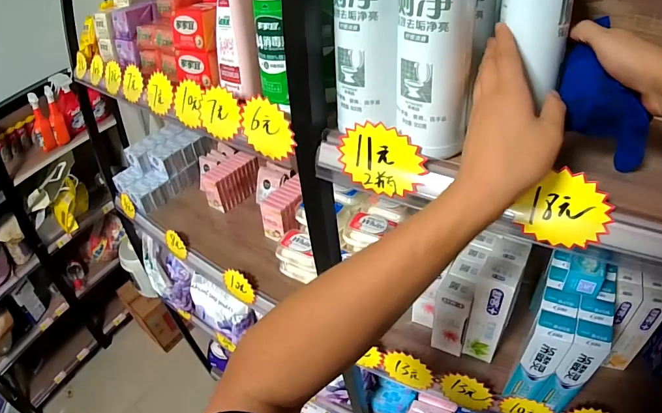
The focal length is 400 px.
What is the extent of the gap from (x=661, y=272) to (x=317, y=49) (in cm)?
61.9

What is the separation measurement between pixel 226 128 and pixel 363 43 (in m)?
0.256

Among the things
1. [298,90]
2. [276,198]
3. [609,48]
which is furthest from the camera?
[276,198]

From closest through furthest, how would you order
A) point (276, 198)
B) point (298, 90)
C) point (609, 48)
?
1. point (609, 48)
2. point (298, 90)
3. point (276, 198)

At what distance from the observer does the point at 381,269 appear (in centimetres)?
28.9

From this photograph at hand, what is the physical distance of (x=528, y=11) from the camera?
0.977 ft

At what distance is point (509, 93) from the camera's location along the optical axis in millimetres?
282

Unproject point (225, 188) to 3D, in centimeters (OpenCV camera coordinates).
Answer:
(-28.2, -4.0, 103.9)

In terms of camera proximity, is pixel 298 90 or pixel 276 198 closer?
pixel 298 90

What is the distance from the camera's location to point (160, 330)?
1.933 m

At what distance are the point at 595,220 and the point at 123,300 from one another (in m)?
2.306

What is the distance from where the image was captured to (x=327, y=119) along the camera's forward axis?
45.8 cm

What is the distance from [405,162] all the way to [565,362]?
34.7 cm

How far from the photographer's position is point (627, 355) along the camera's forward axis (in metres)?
0.533

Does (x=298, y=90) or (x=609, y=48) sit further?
(x=298, y=90)

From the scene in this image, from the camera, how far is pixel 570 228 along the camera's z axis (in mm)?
321

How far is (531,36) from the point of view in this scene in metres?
0.310

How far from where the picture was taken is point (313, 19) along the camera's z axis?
1.221 feet

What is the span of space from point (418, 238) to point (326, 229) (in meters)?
0.272

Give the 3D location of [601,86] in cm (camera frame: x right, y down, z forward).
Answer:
(23.3, -10.1, 27.8)

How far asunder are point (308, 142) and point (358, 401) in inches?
28.02

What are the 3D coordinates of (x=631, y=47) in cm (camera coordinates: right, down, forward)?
(23.6, -12.3, 23.3)
